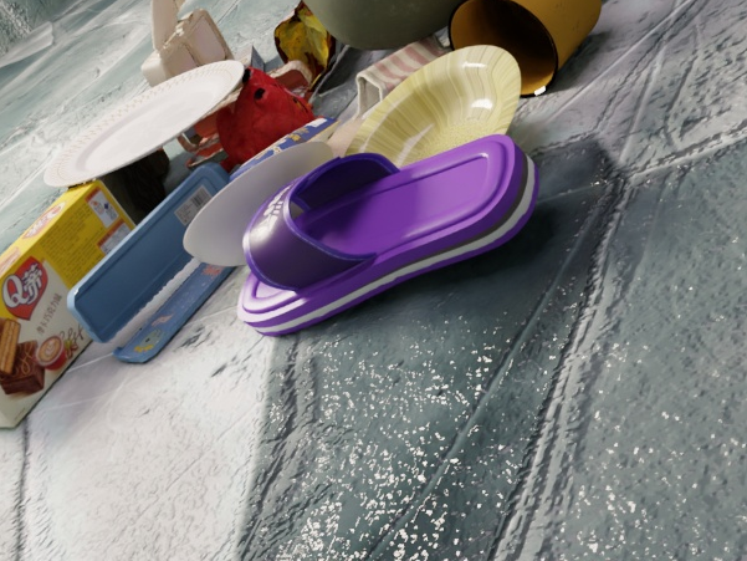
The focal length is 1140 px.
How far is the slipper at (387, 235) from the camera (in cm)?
82.0
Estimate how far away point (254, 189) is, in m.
0.94
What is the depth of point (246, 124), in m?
1.27
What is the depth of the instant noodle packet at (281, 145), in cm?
101.3
